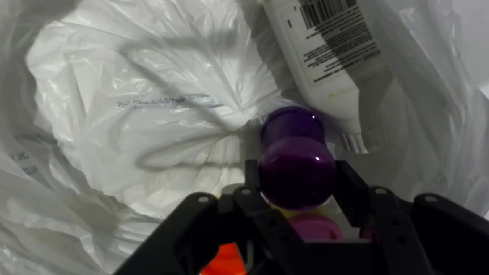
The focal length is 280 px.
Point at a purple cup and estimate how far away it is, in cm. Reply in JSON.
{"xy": [297, 162], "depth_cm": 14.3}
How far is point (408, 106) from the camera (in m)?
0.17
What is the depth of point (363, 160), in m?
0.21
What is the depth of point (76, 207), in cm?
20.9
